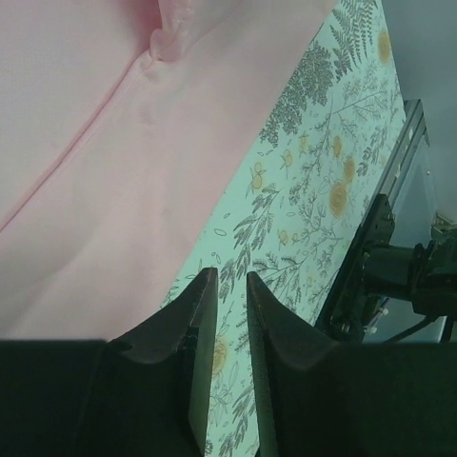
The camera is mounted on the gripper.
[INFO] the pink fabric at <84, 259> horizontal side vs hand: Left.
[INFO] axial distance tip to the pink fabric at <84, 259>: 31 mm.
